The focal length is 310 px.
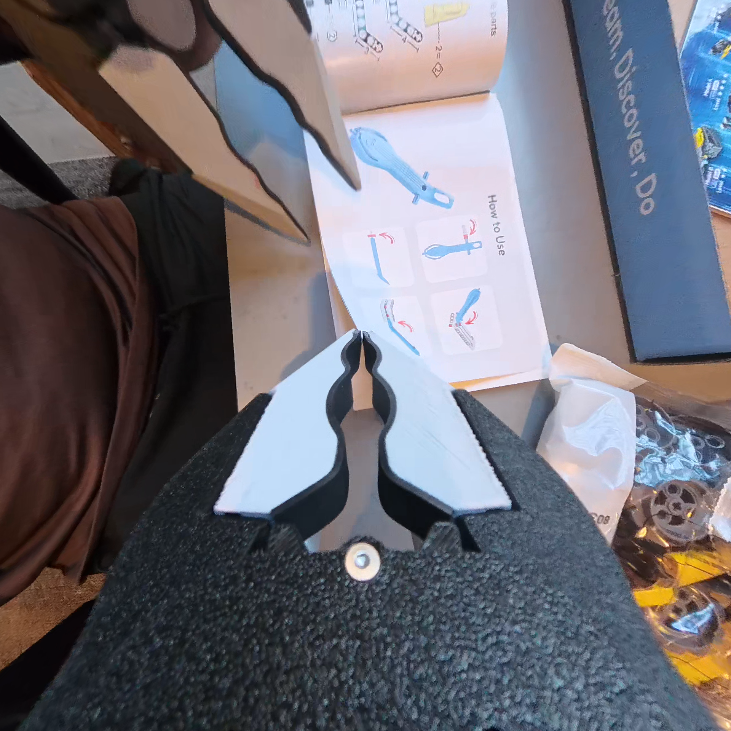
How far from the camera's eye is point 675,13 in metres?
0.208

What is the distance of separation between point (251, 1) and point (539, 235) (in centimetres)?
18.8

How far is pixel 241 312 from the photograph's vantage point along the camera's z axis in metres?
0.202

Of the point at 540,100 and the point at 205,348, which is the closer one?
the point at 540,100

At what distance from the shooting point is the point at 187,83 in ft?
0.410

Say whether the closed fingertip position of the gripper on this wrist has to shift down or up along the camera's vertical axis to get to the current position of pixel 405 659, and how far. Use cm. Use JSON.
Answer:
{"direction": "down", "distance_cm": 5.4}

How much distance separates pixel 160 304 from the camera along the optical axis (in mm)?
287

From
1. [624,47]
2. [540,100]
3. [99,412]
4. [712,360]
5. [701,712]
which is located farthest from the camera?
[99,412]

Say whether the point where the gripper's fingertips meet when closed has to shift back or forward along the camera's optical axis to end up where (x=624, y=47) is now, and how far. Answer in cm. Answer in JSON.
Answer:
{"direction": "forward", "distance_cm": 2.1}

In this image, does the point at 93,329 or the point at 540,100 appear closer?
the point at 540,100

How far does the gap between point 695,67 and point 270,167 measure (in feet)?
0.952

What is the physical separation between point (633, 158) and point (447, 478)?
0.225 meters

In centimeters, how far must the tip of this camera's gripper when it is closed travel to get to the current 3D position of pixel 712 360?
17.2

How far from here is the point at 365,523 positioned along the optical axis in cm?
19.2

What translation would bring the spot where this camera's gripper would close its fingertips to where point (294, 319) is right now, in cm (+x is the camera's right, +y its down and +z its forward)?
(-4.6, -1.6, 4.8)

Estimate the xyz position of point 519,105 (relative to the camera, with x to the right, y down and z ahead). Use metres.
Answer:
(0.105, -0.177, 0.208)

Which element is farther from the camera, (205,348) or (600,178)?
(205,348)

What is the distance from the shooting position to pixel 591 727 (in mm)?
36

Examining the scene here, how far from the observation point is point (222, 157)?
14.2 centimetres

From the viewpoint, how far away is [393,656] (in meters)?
0.042

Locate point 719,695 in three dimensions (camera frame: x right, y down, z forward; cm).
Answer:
(17.1, 15.9, 14.8)

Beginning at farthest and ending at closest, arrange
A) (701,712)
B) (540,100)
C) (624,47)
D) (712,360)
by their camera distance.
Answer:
(540,100) > (624,47) > (712,360) > (701,712)

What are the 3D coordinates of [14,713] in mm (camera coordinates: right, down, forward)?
(-245, 243, 214)

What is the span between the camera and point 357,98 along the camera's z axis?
195 millimetres

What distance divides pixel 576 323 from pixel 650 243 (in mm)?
55

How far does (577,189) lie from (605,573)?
237 mm

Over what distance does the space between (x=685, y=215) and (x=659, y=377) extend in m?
0.097
